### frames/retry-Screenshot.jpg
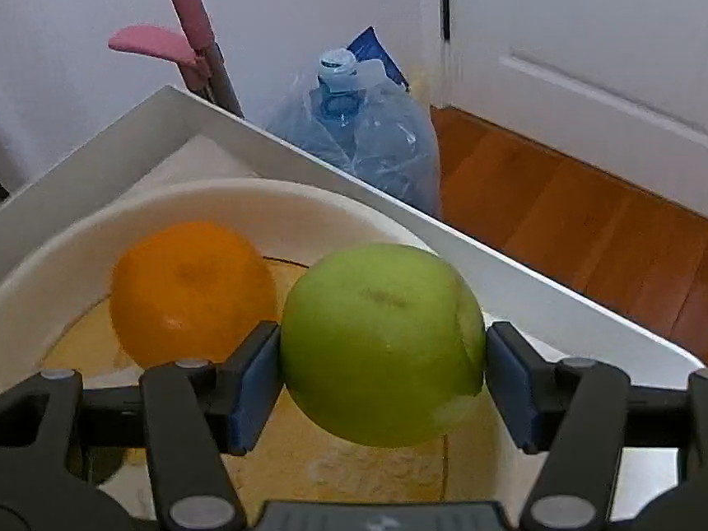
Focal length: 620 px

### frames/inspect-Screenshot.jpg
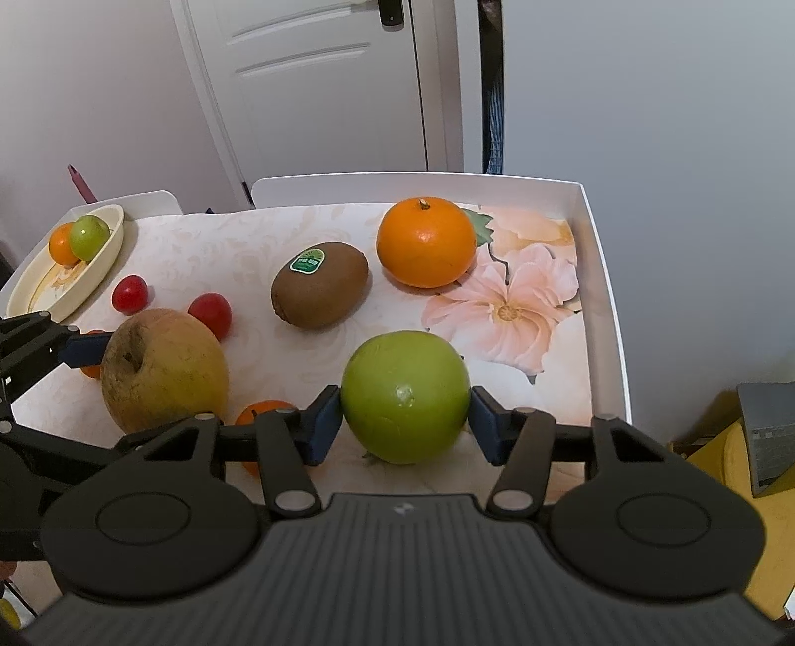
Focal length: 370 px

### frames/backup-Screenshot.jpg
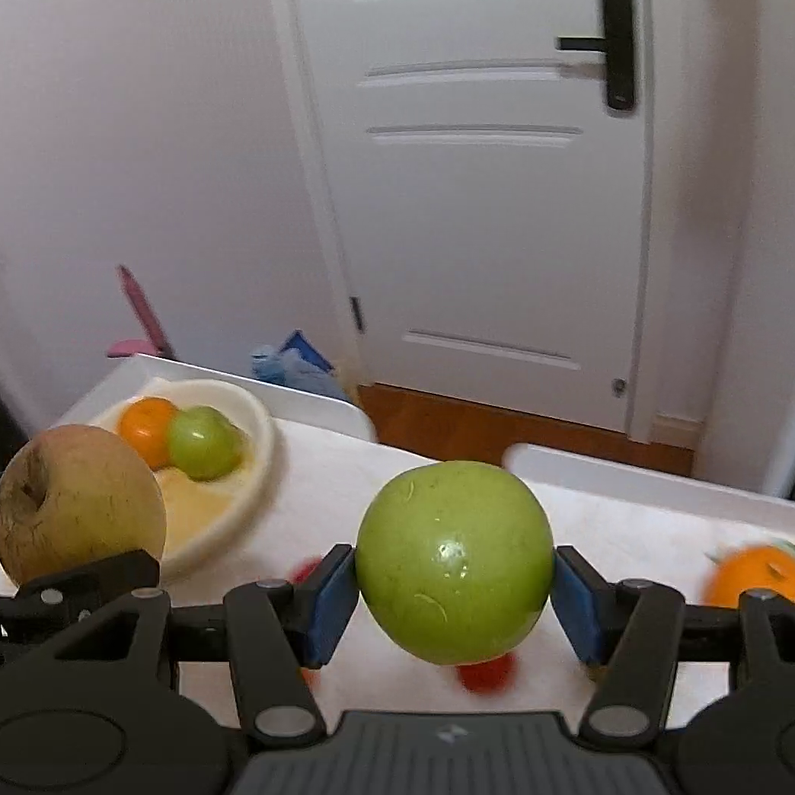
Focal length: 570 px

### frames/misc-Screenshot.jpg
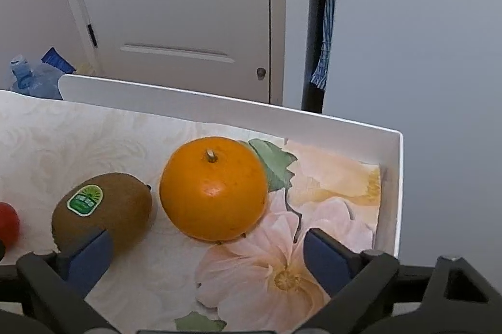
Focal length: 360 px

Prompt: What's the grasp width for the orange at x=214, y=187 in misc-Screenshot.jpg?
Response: 6.1 cm

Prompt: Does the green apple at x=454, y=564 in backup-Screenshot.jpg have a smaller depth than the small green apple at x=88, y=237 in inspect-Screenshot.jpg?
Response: yes

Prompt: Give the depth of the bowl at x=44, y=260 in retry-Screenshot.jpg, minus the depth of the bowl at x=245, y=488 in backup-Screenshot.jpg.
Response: -13.3 cm

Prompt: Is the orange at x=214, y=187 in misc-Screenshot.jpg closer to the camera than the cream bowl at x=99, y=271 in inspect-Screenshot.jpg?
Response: yes

